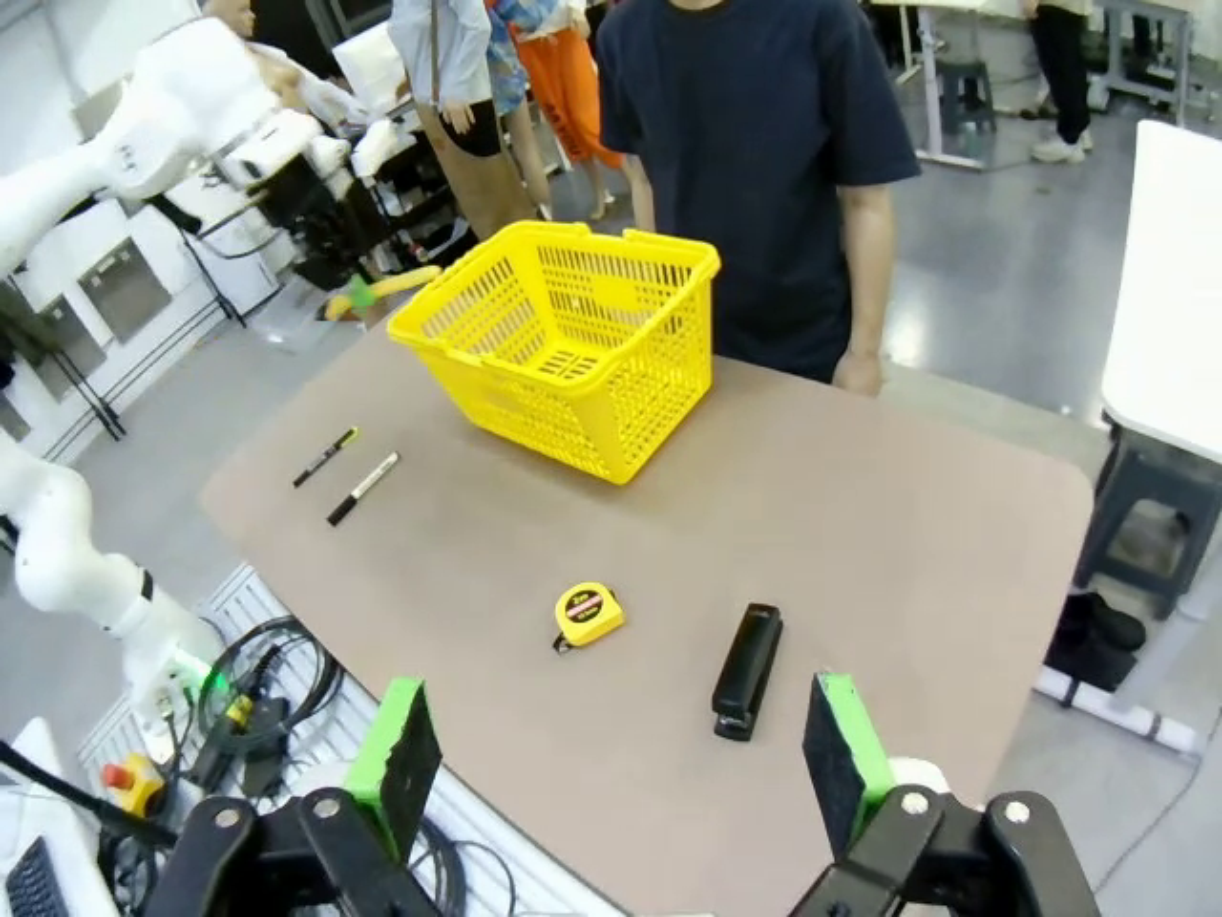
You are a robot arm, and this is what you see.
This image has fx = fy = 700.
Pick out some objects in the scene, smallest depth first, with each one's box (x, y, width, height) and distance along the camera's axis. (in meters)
- black stapler: [712, 604, 71, 137], 0.546 m
- yellow tape measure: [554, 583, 70, 70], 0.668 m
- white table: [1102, 120, 120, 591], 0.688 m
- red emergency stop button: [101, 764, 35, 27], 0.748 m
- yellow plastic basket: [390, 222, 330, 261], 0.983 m
- gray plastic stool: [1073, 430, 149, 187], 1.138 m
- white table: [874, 0, 113, 172], 2.915 m
- gray plastic stool: [938, 59, 59, 75], 3.053 m

